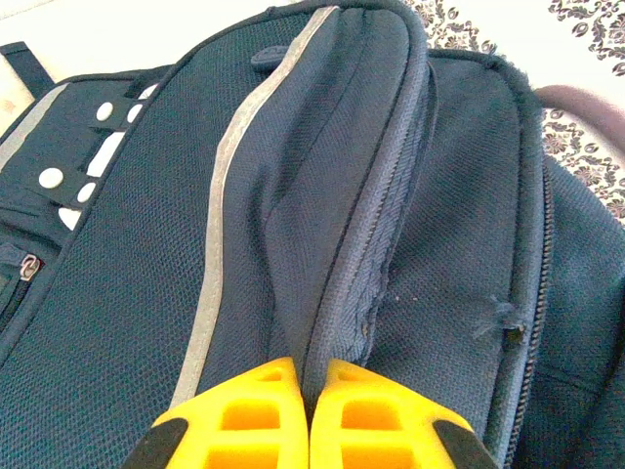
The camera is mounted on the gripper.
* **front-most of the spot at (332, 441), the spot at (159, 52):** the spot at (332, 441)
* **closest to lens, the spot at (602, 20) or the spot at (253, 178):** the spot at (253, 178)
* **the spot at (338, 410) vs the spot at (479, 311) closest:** the spot at (338, 410)
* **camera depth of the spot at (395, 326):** 10.8 cm
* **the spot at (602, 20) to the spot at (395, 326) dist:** 46.3 cm
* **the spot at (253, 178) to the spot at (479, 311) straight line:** 7.8 cm
